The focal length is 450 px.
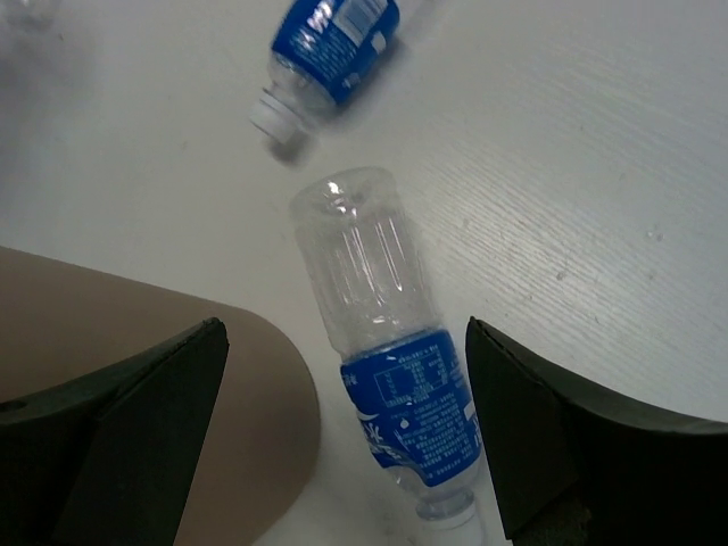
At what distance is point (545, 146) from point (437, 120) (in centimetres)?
7.2

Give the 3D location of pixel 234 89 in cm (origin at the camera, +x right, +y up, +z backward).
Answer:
(-10.3, 15.2, -35.3)

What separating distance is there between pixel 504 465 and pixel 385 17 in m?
0.270

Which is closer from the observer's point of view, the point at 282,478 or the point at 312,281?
the point at 282,478

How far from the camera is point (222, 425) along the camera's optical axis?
0.189 metres

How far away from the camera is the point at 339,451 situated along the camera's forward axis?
0.287m

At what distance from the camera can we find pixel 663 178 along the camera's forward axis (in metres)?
0.254

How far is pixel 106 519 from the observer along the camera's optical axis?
81 mm

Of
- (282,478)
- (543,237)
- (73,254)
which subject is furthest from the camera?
(73,254)

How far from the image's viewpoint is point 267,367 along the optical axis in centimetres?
24.2

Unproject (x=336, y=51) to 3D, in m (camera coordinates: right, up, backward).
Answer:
(-0.017, 0.140, -0.271)

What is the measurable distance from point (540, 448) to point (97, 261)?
1.270 feet

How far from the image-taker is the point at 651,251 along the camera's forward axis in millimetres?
251

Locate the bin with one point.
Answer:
(137,341)

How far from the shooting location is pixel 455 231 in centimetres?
28.5

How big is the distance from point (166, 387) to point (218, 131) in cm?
29.5

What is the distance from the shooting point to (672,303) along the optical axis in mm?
244

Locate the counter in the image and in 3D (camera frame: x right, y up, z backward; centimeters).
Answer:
[592,171], at (13.7, 6.5, -26.6)

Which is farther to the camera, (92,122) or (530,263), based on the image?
(92,122)
